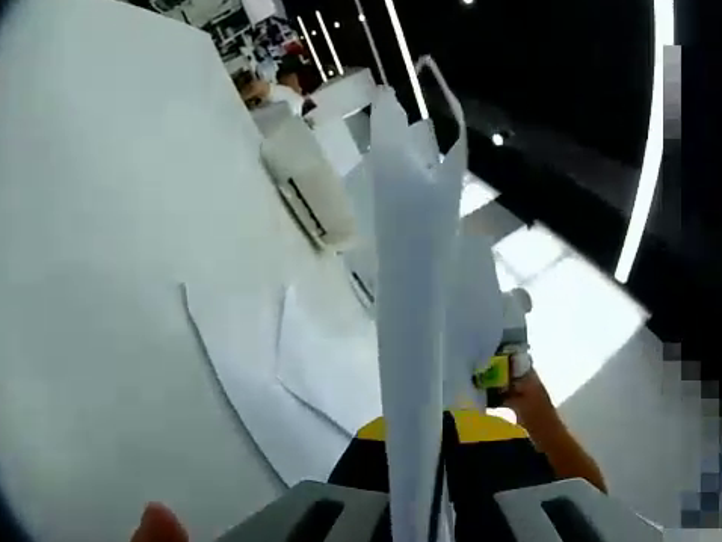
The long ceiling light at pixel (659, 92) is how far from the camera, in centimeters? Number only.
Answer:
93.3
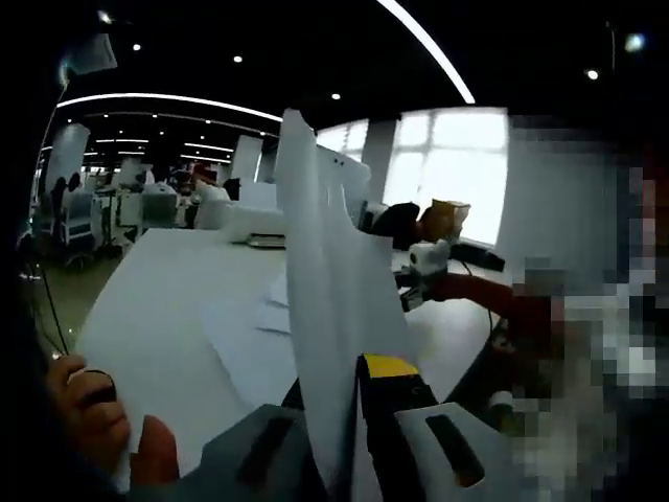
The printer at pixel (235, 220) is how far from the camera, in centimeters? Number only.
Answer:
78.9
